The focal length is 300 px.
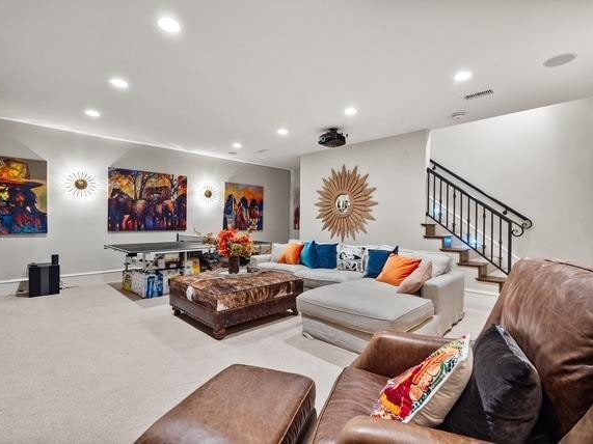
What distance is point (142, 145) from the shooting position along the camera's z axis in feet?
18.9

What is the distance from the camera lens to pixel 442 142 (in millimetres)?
5501

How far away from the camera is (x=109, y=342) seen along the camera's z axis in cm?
292

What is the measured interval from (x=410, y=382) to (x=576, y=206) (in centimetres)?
452

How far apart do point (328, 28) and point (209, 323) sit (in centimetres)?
283

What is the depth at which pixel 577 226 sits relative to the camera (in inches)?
158

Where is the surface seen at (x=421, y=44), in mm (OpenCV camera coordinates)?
(1002, -1427, 2407)

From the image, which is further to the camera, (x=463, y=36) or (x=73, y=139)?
(x=73, y=139)

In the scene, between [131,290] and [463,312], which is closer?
[463,312]

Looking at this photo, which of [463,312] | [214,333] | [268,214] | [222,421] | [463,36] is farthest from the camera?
[268,214]

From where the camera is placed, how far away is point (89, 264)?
5252 millimetres

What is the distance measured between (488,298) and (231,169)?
223 inches

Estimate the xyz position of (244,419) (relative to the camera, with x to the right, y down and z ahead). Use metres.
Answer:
(-0.21, 0.79, 1.21)

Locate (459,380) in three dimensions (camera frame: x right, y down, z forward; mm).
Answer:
(530, 514, 971)

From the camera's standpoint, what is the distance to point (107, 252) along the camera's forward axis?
544cm

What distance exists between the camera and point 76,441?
1674 millimetres

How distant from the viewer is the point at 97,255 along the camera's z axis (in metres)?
5.33

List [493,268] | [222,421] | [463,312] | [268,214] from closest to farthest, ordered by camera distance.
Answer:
[222,421], [463,312], [493,268], [268,214]

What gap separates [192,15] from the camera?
2.13 metres

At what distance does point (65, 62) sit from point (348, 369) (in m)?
3.47

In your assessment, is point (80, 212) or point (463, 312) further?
point (80, 212)

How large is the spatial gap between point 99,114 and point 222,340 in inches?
138

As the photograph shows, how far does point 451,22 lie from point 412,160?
2.92m
